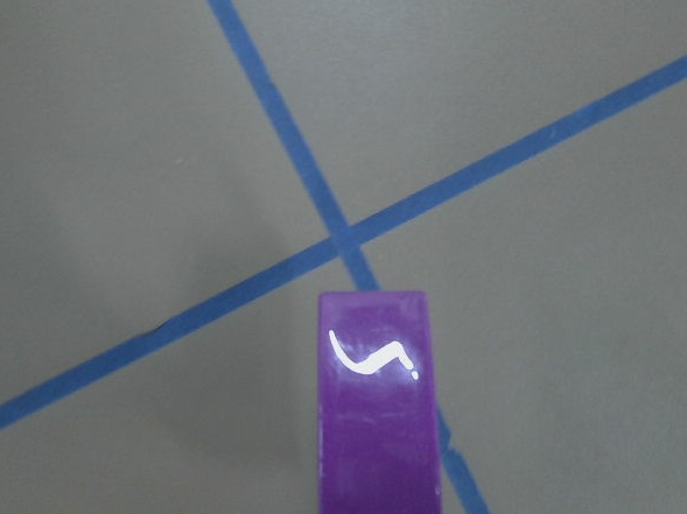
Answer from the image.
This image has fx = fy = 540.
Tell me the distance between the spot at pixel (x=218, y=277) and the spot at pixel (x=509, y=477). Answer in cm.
About 15.9 cm

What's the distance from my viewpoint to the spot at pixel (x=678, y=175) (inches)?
About 10.0 in

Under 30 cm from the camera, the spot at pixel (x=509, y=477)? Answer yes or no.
Yes

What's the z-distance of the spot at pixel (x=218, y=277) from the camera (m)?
About 0.247 m

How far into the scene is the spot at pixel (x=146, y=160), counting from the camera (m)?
About 0.251 m

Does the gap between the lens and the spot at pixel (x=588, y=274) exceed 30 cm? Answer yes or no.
No

